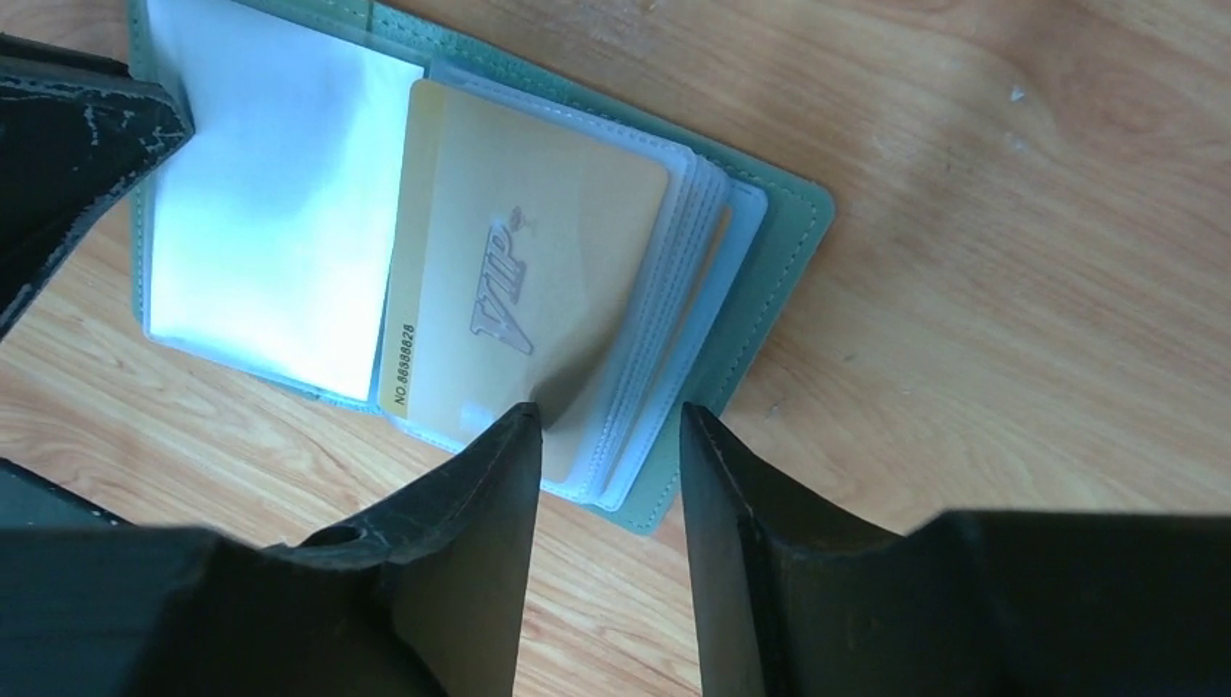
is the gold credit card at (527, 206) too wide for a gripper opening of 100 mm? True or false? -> False
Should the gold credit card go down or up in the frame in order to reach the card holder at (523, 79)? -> Up
